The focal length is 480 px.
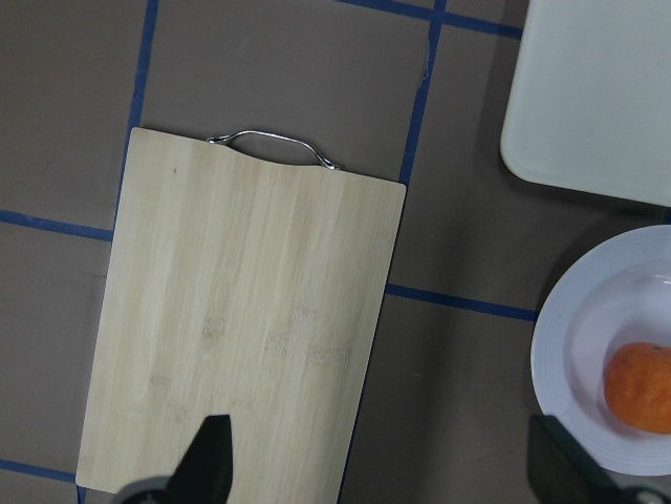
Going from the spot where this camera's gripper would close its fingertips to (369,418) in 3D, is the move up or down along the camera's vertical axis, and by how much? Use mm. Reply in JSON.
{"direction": "down", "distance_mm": 99}

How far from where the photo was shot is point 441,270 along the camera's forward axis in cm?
44.3

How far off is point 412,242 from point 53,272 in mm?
329

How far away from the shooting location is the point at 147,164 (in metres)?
0.426

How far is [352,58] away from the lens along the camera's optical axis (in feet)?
1.390

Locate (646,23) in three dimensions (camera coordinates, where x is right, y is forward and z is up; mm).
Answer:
(265, 417, 197)

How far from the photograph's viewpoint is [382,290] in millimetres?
437

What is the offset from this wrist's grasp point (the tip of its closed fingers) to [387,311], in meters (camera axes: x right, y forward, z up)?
(0.032, 0.286, 0.003)

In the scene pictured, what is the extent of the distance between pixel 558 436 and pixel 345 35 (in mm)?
380

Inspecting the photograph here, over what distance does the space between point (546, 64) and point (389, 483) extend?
0.408 m

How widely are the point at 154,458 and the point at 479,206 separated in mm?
379

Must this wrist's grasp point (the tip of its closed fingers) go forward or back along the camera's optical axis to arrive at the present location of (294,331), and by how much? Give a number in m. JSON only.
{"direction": "forward", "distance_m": 0.279}

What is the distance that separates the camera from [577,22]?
1.366ft

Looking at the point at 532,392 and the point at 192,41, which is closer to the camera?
the point at 192,41

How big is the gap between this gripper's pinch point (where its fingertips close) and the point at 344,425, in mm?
307

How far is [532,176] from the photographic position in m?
0.424

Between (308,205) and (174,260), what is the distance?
13.0cm

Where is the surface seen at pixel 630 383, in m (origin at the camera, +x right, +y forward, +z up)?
(0.242, 0.403, -0.111)

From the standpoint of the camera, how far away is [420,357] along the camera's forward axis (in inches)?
17.76

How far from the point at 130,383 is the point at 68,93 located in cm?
26.5

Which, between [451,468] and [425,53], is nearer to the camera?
[425,53]

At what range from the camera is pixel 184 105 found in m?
0.428

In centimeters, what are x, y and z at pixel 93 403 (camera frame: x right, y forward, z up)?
(-22.7, 44.6, -14.1)

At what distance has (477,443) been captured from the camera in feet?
1.507

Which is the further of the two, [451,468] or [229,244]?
[451,468]
